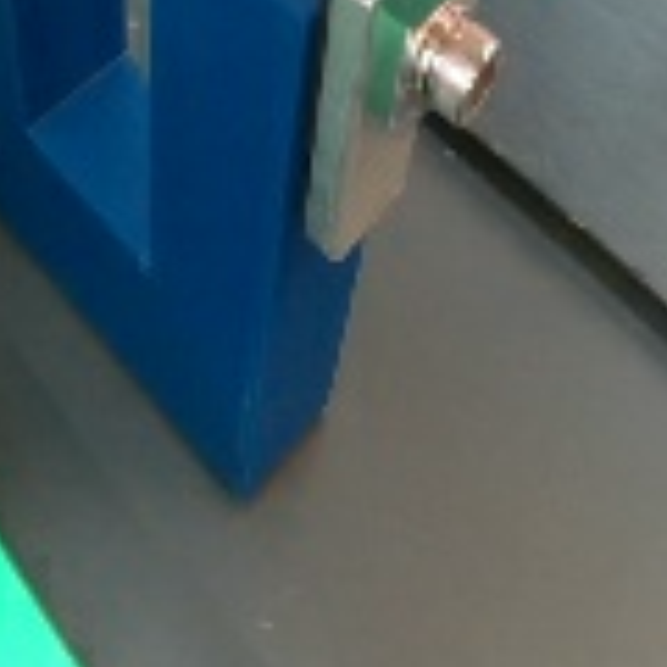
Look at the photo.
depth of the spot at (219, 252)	166 millimeters
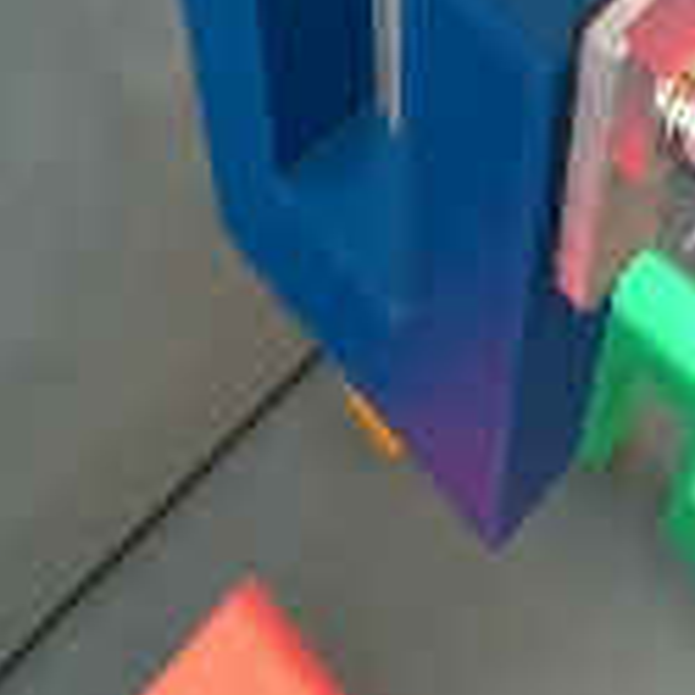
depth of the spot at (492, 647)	413 millimeters
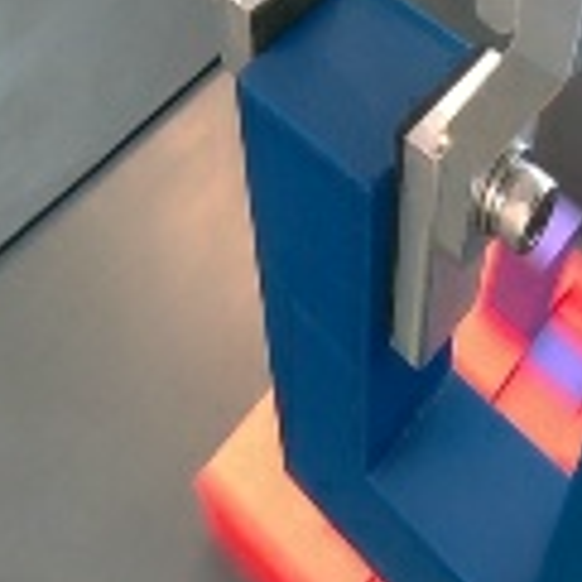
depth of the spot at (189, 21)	611 millimeters
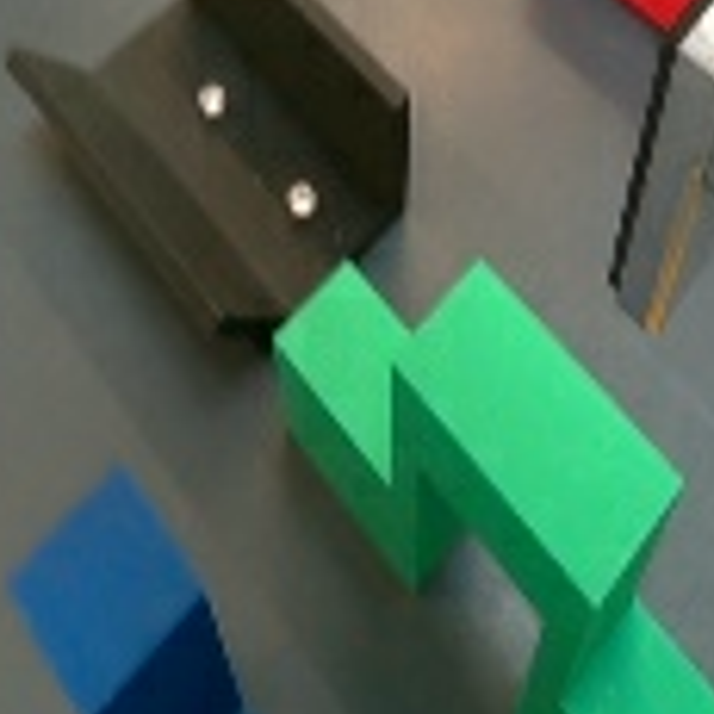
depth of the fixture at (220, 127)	367 millimeters
